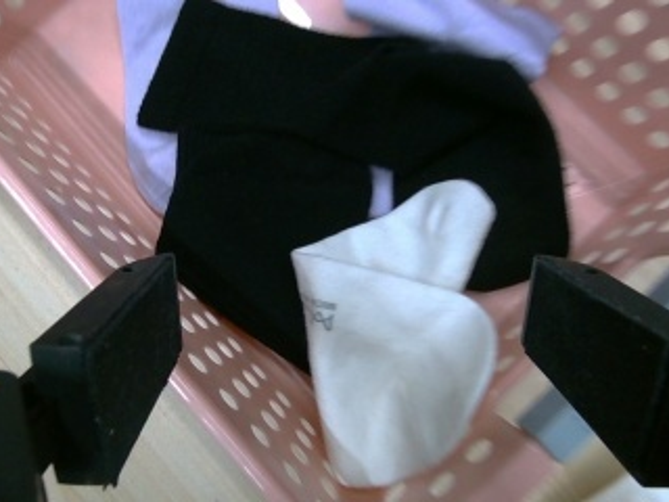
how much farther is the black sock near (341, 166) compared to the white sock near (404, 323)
28mm
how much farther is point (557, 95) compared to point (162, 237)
38mm
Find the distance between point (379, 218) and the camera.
200mm
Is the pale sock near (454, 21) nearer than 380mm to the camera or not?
yes
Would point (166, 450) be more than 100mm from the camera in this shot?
yes
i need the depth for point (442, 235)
184mm
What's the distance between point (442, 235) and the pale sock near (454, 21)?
97mm
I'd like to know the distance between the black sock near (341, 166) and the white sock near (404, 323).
73mm
